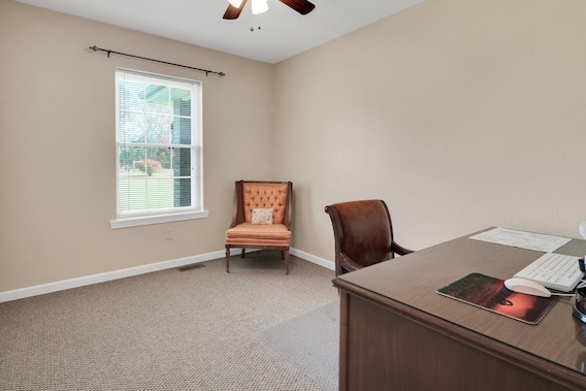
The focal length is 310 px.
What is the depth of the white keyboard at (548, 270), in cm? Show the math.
Endpoints: (515, 273), (578, 284)
Physical size ≈ 24.0 cm
Size in the image = √((578 - 515)² + (284 - 273)²) = 64 px
Depth = focal length · physical size / size in the image = 310 · 24.0 / 64 = 116.2 cm
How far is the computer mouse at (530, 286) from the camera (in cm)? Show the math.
Endpoints: (503, 282), (551, 293)
Physical size ≈ 15.6 cm
Size in the image = √((551 - 503)² + (293 - 282)²) = 49 px
Depth = focal length · physical size / size in the image = 310 · 15.6 / 49 = 98.7 cm
